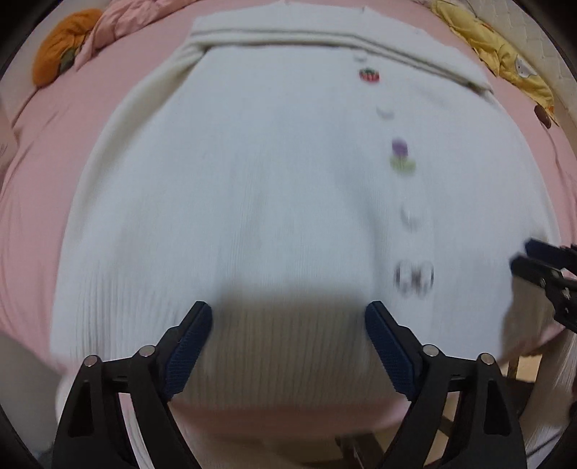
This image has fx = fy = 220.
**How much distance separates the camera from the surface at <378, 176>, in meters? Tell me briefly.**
Along the camera's viewing axis, the surface at <378, 176> is 0.124 m out.

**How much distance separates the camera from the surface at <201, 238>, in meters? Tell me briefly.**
Along the camera's viewing axis, the surface at <201, 238> is 0.116 m out.

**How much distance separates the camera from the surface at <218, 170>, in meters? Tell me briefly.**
Along the camera's viewing axis, the surface at <218, 170> is 0.126 m out.

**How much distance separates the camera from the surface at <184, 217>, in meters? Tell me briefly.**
Along the camera's viewing axis, the surface at <184, 217> is 0.119 m out.

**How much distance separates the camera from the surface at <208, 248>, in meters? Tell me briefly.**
Along the camera's viewing axis, the surface at <208, 248> is 0.114 m out.

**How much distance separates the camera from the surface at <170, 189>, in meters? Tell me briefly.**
Along the camera's viewing axis, the surface at <170, 189> is 0.123 m out.

